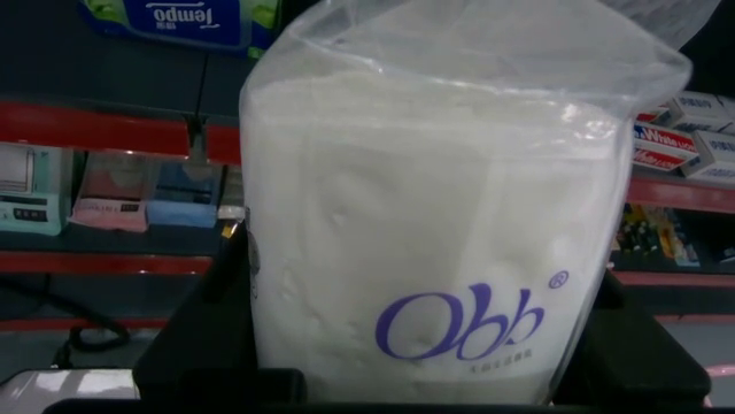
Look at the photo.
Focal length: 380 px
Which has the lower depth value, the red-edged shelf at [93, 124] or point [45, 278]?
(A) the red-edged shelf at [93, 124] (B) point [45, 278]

A

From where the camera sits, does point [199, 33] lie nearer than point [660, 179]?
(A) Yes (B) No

A

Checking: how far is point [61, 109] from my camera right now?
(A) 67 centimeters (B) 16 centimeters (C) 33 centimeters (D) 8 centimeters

C

